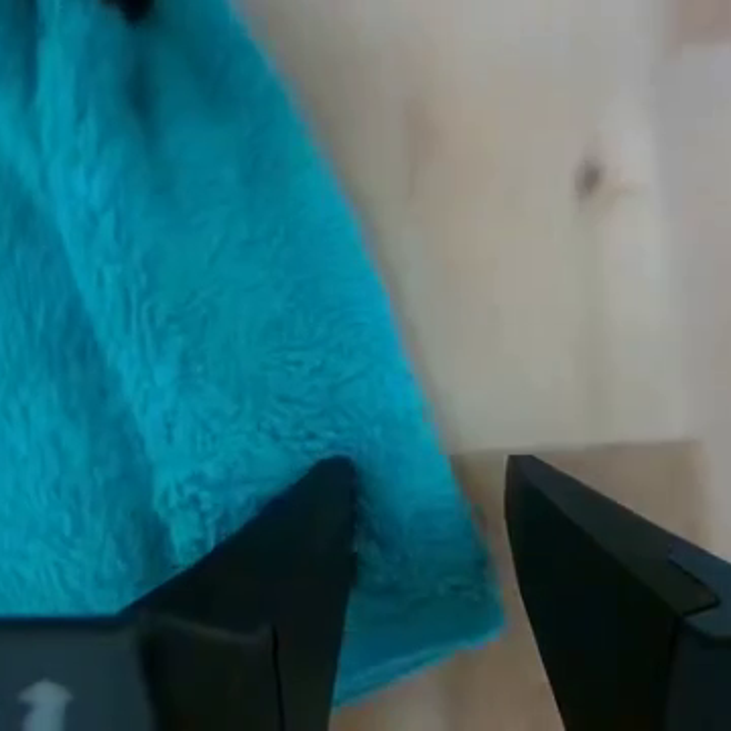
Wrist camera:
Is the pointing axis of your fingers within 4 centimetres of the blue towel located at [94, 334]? no
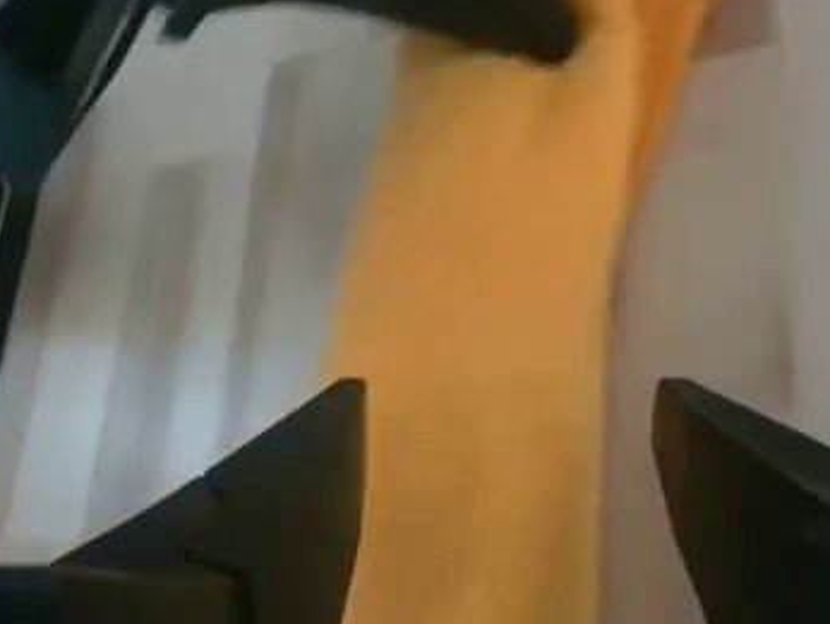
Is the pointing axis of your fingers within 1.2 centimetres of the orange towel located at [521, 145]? no
